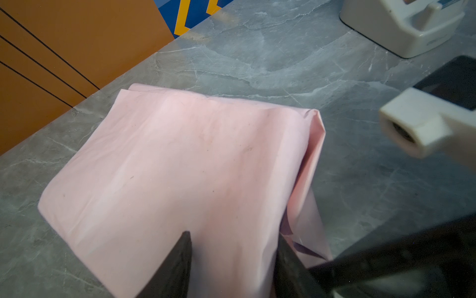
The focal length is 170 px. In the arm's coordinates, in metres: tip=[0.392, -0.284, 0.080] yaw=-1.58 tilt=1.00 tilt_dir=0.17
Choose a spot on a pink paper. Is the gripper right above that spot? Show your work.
Pink paper: at (199, 164)
Where the gripper would land: (230, 243)
Error right in the image ≈ -0.020 m
Error up in the image ≈ 0.045 m
Image right, in the arm's axes = (cos(yaw), sin(yaw)) = (cos(-1.58), sin(-1.58)) = (-0.009, -1.000)
Image up, in the arm's axes = (-sin(yaw), cos(yaw)) = (1.000, -0.009)
Move = error right × image right + error up × image up = -0.020 × (-0.009, -1.000) + 0.045 × (1.000, -0.009) = (0.045, 0.020) m
Goal = tip + move = (0.392, -0.284) + (0.045, 0.020) = (0.437, -0.264) m
Length of the move = √(0.045² + 0.020²) = 0.049 m
Lined up (within 0.02 m)? 0.049 ≥ 0.02, so no
